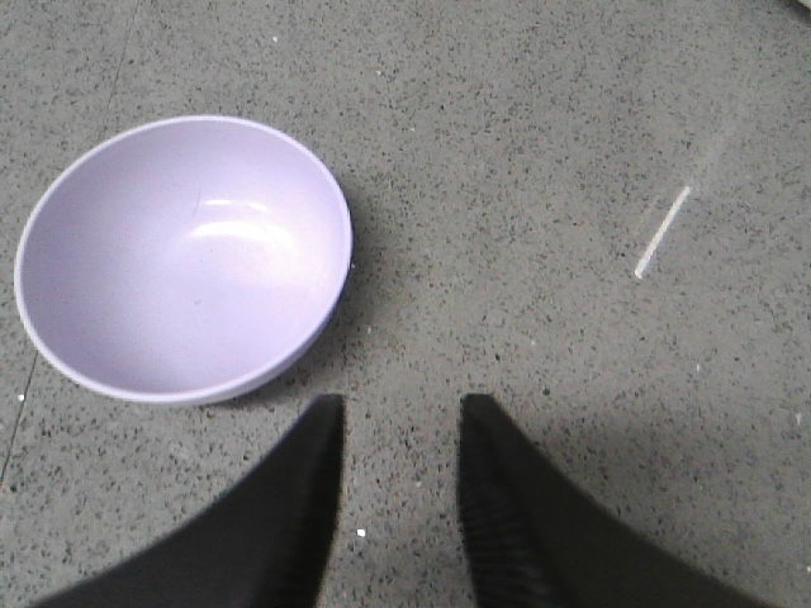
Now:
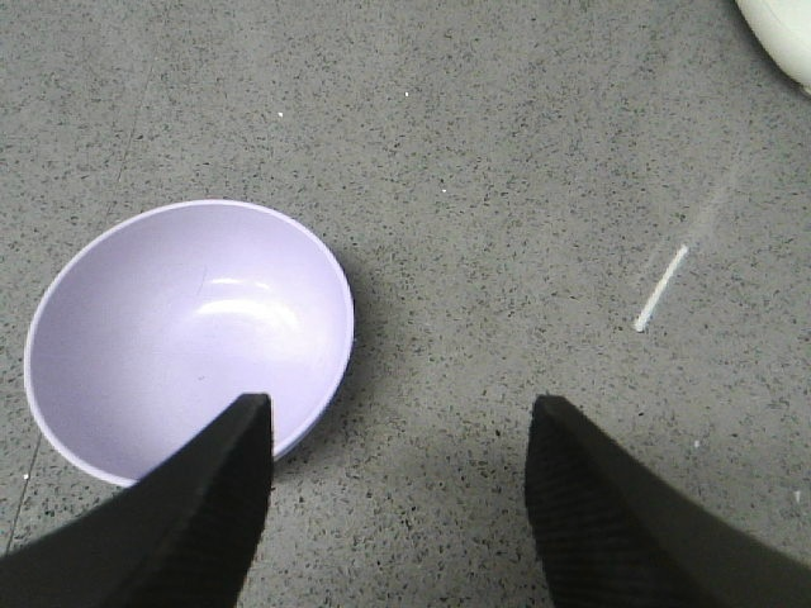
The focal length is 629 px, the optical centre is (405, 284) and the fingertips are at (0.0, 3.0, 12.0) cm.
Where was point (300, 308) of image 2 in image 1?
[299, 232]
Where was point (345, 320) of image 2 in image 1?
[344, 245]
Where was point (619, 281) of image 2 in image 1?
[622, 208]
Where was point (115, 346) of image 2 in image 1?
[109, 268]
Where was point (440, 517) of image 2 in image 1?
[439, 437]
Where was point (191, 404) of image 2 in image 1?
[189, 328]
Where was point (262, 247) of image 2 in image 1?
[259, 167]
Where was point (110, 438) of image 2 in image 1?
[106, 357]
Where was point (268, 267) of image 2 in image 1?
[265, 190]
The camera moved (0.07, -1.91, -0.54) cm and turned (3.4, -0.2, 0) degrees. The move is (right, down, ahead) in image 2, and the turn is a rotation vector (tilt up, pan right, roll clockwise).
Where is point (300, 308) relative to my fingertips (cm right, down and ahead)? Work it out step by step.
Same point in image 1: (299, 232)
Lens distortion: small
Corrected for the turn = (299, 232) rotated by (-3.4, 0.2, 0) degrees = (302, 269)
Disparity in y = 269 - 308 = -39 px
Pixels from centre = 269 - 284 = -15 px
Depth = (focal length · move down - pixels from centre · move ahead) / disparity = (629 · (-1.91) - (-15) · (-0.54)) / (-39) = (-1201.39 - 8.1) / (-39) = -1209.49 / (-39) = 31.0 cm
Right of the camera = (x - centre x) · depth / focal length = (300 - 405) · 31.0 / 629 = -5.2 cm
Down from the camera = (y - centre y) · depth / focal length = (308 - 284) · 31.0 / 629 = 1.2 cm
From the fingertips = (right, down, depth) - fingertips = (-5.2, 1.2, 31.0) - (0.0, 3.0, 12.0) = (-5.2, -1.8, 19.0) cm
Between the fingers? no
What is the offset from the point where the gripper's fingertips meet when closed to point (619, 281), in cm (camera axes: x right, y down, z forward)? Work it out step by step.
Same point in image 1: (622, 208)
Lens distortion: small
Corrected for the turn = (622, 208) rotated by (-3.4, 0.2, 0) degrees = (623, 246)
Disparity in y = 246 - 281 = -35 px
Pixels from centre = 246 - 284 = -38 px
Depth = (focal length · move down - pixels from centre · move ahead) / disparity = (629 · (-1.91) - (-38) · (-0.54)) / (-35) = (-1201.39 - 20.52) / (-35) = -1221.91 / (-35) = 34.9 cm
Right of the camera = (x - centre x) · depth / focal length = (619 - 405) · 34.9 / 629 = 11.9 cm
Down from the camera = (y - centre y) · depth / focal length = (281 - 284) · 34.9 / 629 = -0.2 cm
From the fingertips = (right, down, depth) - fingertips = (11.9, -0.2, 34.9) - (0.0, 3.0, 12.0) = (11.9, -3.2, 22.9) cm
Between the fingers? no
